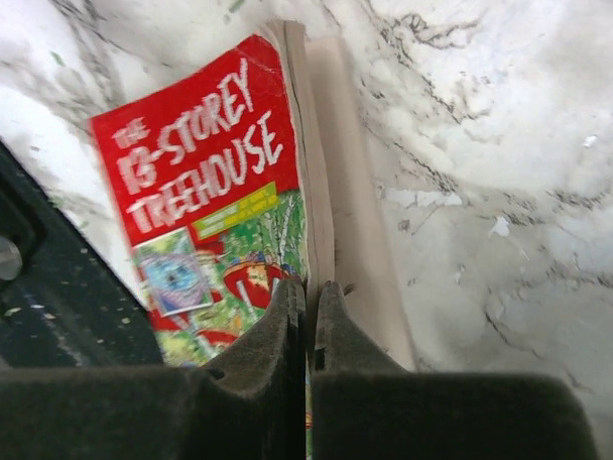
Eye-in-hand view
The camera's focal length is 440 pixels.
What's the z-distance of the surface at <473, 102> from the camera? About 163 millimeters.
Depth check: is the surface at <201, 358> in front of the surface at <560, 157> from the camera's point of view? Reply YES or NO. NO.
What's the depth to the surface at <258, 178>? About 177 millimeters.
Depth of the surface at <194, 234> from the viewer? About 198 millimeters.
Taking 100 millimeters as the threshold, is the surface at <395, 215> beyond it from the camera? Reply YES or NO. YES.
